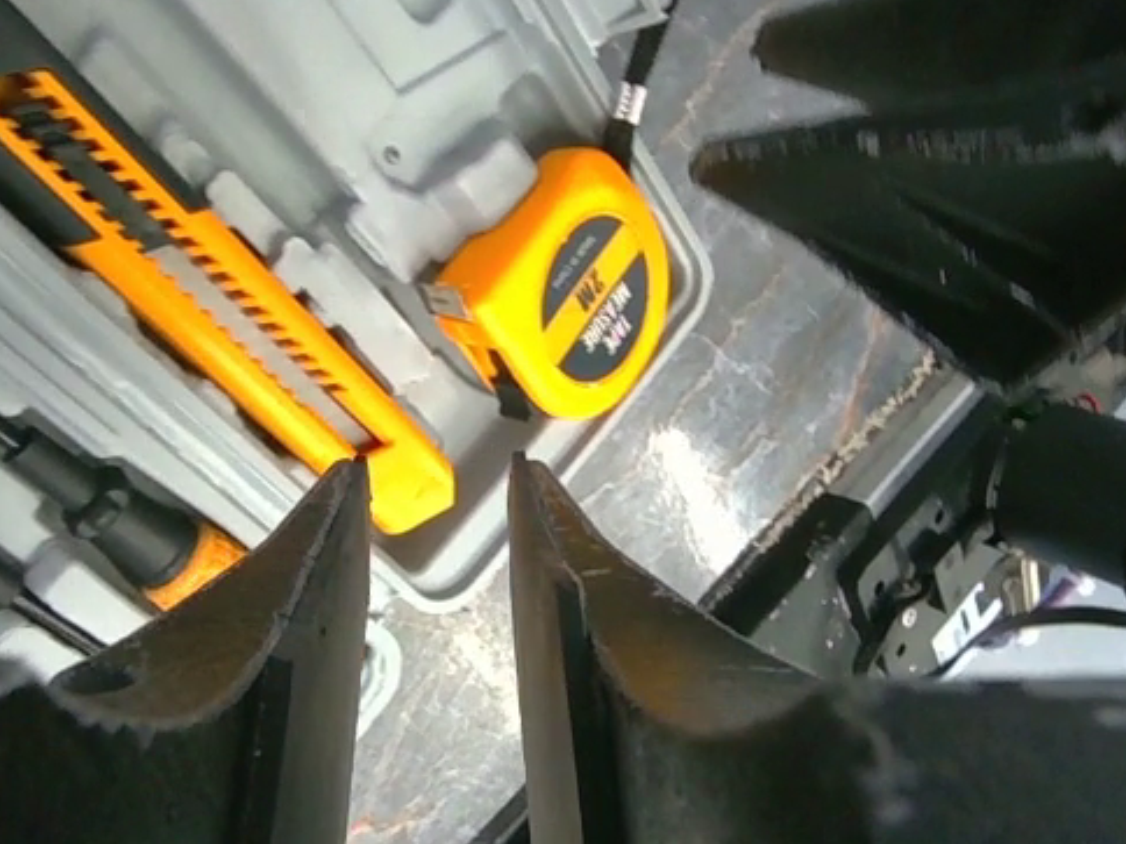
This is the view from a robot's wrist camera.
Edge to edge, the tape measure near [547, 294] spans 5.9 centimeters.
